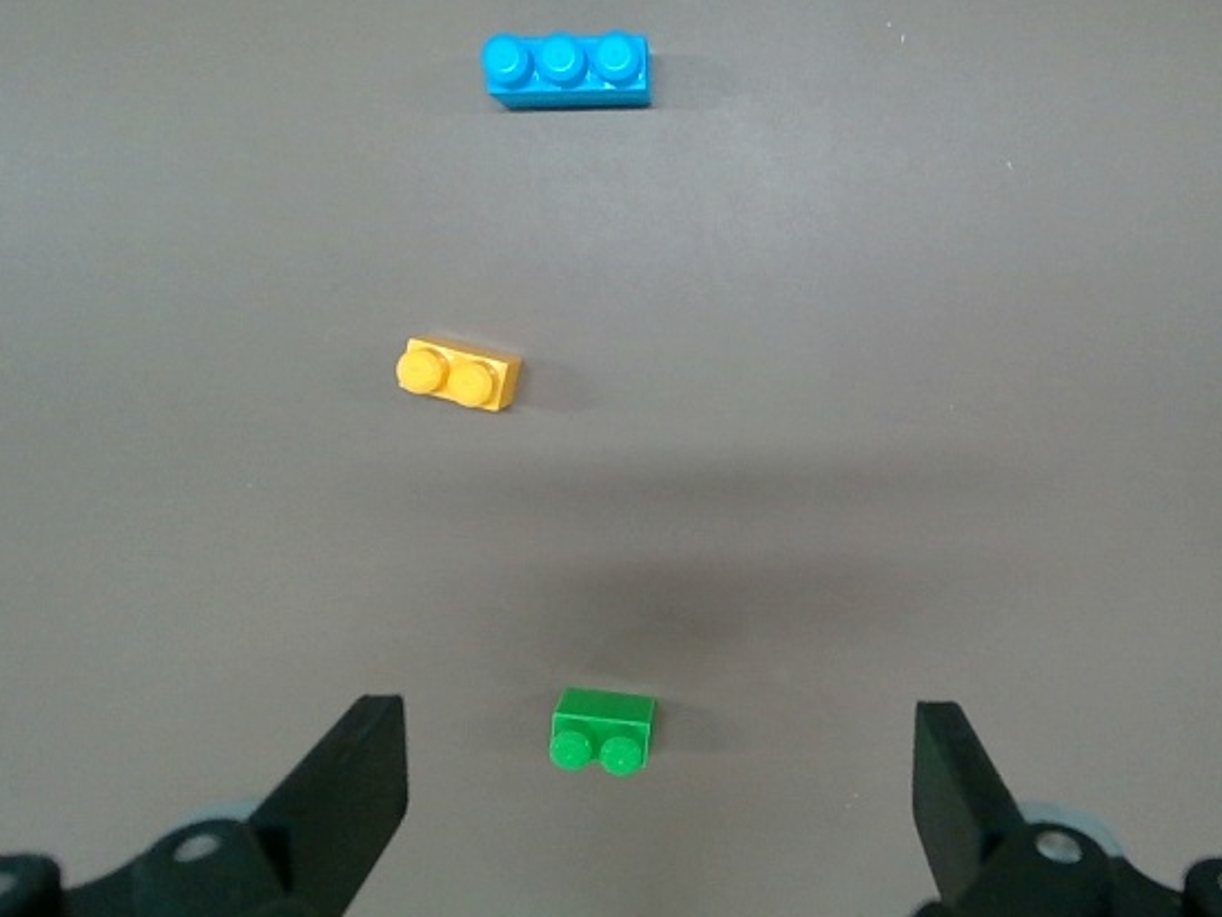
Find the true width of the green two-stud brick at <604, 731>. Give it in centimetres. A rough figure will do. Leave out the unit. 7
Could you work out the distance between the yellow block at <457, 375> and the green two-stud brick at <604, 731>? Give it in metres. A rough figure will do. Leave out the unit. 0.24
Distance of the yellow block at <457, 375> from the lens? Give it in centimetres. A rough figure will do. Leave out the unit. 51
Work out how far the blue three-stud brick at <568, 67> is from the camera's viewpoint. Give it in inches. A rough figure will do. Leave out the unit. 19
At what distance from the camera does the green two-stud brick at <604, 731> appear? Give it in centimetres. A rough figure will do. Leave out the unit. 55
